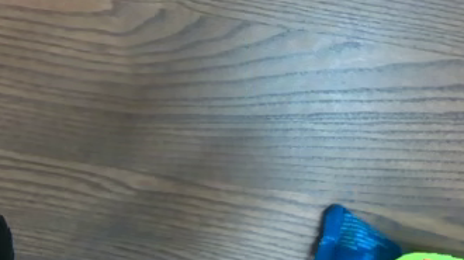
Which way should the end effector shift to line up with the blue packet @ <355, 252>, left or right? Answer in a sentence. Measured against the claw, the blue packet @ <355, 252> lies right.
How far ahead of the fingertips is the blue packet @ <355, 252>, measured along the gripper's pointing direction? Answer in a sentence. For the fingertips to be even with the blue packet @ <355, 252>, the arm must advance 6.2 in.
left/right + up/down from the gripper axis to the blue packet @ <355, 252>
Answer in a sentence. The in-plane displacement from the gripper axis to the blue packet @ <355, 252> amounts to 3.0 in right and 6.7 in down.
